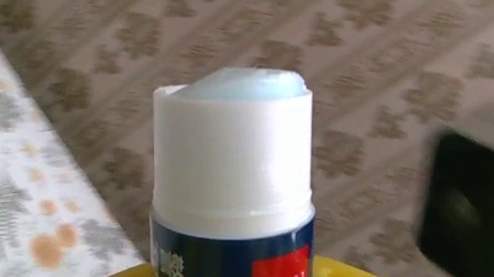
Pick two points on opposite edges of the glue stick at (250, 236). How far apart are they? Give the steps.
True size ≈ 2.3 cm
Edges: (152, 236), (312, 236)
Apparent size = 312 - 152 = 160 px
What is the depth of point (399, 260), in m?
0.635
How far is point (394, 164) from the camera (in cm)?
61.5
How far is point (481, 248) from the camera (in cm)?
12.1
